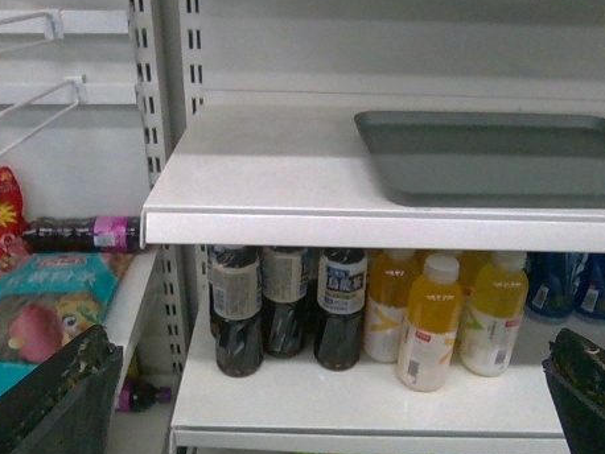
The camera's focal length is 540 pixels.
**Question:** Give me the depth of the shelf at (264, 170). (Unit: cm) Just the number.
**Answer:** 57

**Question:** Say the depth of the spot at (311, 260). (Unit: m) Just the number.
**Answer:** 0.71

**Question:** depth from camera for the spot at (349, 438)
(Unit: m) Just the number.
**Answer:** 0.64

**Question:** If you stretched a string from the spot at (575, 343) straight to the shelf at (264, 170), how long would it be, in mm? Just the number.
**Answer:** 495

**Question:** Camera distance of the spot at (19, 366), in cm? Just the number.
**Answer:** 58

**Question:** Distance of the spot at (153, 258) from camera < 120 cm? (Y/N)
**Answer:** Y.

